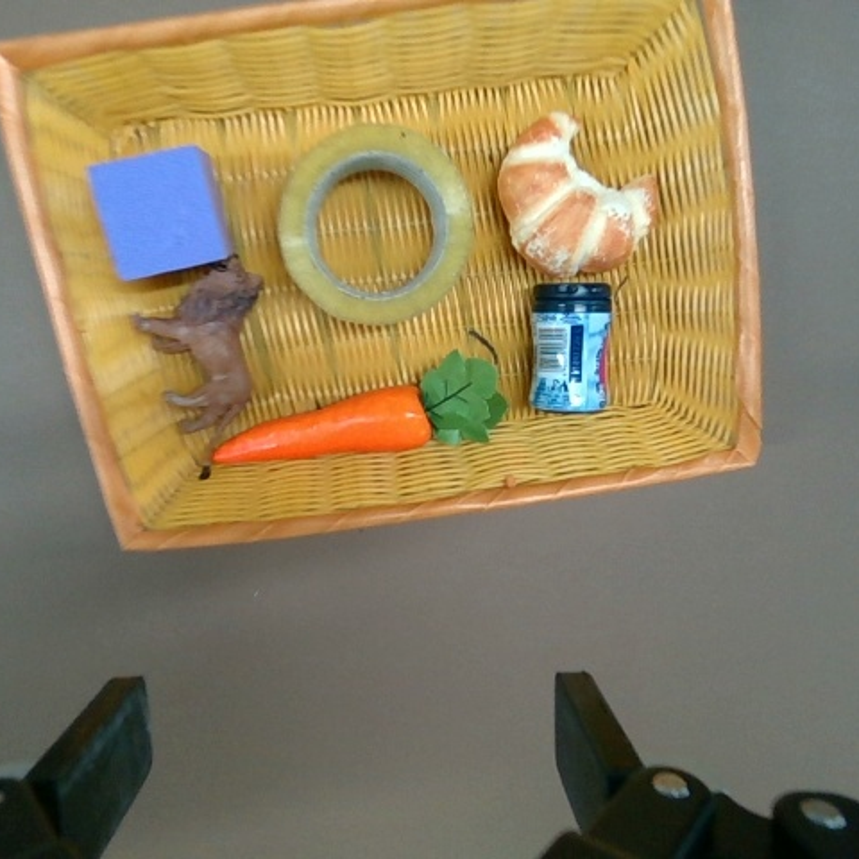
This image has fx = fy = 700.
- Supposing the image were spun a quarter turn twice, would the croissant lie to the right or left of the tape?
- Left
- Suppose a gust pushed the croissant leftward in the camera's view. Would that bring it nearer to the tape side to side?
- Yes
